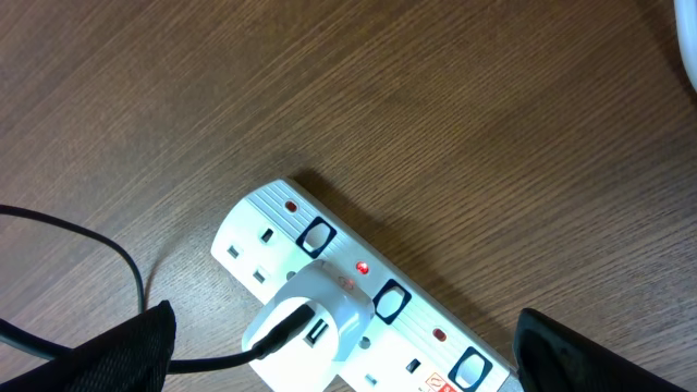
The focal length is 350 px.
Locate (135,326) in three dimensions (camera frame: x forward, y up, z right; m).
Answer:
(0.079, -0.029, -0.047)

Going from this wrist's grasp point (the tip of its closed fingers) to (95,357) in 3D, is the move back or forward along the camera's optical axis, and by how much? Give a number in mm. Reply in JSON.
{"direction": "back", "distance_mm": 29}

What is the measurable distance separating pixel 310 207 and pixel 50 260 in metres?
0.242

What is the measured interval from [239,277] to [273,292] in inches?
0.97

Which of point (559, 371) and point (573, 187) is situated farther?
point (573, 187)

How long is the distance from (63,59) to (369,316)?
0.304 meters

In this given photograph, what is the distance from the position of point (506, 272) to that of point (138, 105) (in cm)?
27.3

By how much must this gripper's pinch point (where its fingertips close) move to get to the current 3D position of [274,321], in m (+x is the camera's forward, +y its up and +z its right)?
(0.074, -0.026, -0.033)

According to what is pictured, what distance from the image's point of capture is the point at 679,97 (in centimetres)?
17.2

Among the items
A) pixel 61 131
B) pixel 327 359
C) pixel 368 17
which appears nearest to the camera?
pixel 327 359

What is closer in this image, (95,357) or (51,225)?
(95,357)

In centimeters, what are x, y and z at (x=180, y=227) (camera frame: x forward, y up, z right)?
(25.3, -2.3, -11.8)

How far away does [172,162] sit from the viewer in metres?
0.252

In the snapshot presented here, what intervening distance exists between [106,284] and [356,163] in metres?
0.221

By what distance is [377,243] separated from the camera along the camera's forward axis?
0.704 feet

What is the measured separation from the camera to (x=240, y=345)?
9.59 inches

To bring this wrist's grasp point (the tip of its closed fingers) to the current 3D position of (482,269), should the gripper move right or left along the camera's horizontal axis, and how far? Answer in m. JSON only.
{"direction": "right", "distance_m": 0.078}

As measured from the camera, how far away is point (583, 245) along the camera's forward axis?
18.6 centimetres

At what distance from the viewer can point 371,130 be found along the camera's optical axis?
21.3 centimetres

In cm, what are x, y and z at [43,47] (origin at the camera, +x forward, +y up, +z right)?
(28.1, 11.8, -24.3)

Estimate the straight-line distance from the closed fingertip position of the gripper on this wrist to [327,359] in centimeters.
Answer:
8.1

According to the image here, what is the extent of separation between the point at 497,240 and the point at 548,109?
0.247ft

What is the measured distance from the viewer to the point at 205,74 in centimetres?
24.2

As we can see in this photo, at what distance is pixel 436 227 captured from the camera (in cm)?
20.6

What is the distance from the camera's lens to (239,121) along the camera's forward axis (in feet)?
0.776

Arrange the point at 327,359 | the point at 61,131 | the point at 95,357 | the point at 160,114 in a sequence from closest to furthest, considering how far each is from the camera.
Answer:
the point at 95,357 → the point at 327,359 → the point at 160,114 → the point at 61,131

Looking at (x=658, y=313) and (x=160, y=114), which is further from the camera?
(x=160, y=114)
